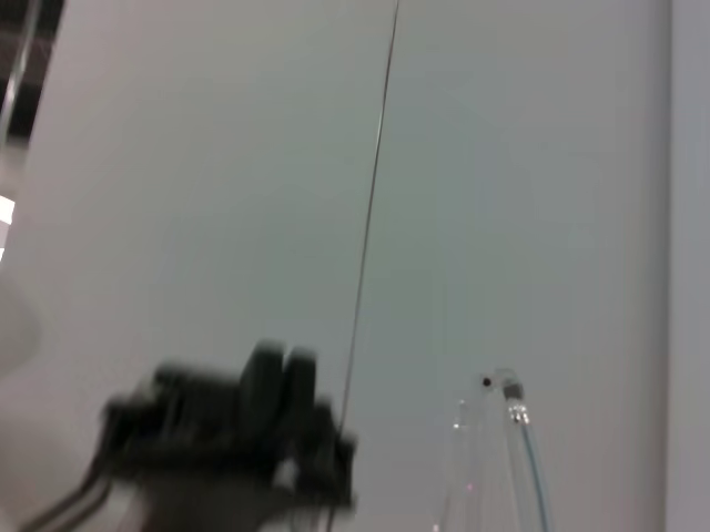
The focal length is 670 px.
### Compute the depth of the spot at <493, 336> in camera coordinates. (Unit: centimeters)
about 63.2 cm

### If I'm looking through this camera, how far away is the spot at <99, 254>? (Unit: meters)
about 0.627 m

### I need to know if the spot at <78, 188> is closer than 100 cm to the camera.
yes

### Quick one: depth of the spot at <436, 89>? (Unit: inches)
about 27.1 in

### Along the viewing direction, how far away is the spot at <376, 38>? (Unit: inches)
about 27.3 in

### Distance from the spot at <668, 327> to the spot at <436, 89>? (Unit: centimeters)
about 32.1 cm

